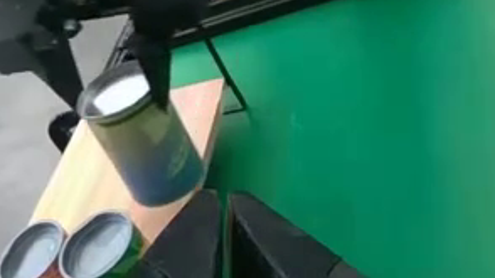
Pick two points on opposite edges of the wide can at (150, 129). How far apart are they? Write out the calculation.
Actual span ≈ 5.9 cm
Edges: (109, 157), (175, 114)
Apparent span = √((175 − 109)² + (157 − 114)²) = 79 px
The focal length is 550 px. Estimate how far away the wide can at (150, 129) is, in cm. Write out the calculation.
Distance = focal length × actual span / apparent span = 550 × 5.9 / 79 = 41.1 cm
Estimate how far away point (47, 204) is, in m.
0.572
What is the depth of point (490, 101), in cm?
44.6
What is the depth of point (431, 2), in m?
0.573
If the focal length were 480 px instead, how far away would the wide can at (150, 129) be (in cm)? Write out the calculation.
Distance = focal length × actual span / apparent span = 480 × 5.9 / 79 = 35.8 cm
